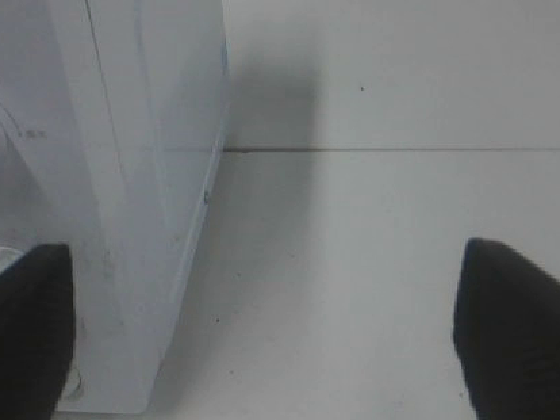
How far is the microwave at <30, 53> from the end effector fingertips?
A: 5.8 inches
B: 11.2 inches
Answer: A: 5.8 inches
